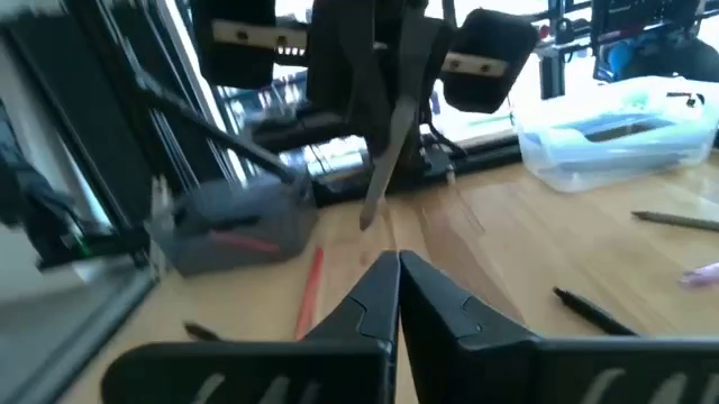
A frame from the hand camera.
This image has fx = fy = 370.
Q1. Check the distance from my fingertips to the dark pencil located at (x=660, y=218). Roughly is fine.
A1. Approximately 14 in.

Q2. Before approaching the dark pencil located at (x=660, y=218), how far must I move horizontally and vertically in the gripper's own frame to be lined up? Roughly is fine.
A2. Right by 11 in / down by 3 in.

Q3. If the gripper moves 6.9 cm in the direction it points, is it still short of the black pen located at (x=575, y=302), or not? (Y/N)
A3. Y.

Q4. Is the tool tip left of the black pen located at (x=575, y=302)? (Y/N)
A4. Y.

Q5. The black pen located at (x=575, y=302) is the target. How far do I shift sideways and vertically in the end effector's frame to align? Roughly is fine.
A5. Right by 6 in / down by 4 in.

